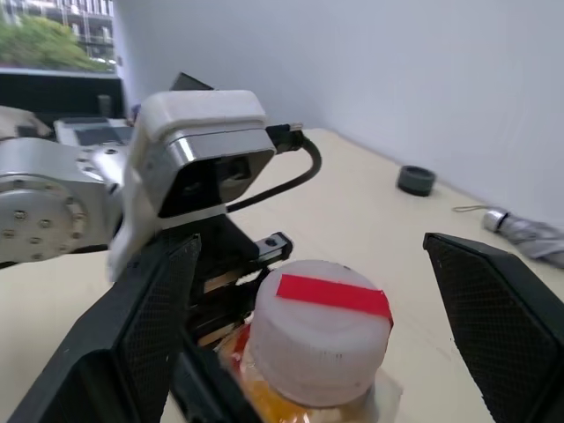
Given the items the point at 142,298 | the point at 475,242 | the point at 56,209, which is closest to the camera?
the point at 142,298

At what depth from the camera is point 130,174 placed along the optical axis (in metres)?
0.14

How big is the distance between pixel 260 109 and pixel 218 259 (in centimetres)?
7.5

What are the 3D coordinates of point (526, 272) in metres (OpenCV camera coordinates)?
(0.053, 0.013, 0.073)

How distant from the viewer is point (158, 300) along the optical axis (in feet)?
0.23

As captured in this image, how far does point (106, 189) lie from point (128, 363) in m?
0.14

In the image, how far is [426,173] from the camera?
2.064 feet

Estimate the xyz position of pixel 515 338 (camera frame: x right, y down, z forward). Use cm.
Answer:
(4.6, 2.5, 6.6)

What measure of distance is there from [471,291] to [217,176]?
9.2 centimetres

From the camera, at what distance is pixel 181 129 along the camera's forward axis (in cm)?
11.4

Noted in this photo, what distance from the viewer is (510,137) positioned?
1.881 feet

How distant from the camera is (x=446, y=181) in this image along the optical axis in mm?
674

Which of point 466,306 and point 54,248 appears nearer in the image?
point 466,306

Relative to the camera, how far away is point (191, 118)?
115 mm

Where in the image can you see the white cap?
(322,327)

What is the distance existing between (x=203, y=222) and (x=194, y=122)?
0.06 meters

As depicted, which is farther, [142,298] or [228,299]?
[228,299]

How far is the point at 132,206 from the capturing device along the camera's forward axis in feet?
0.47
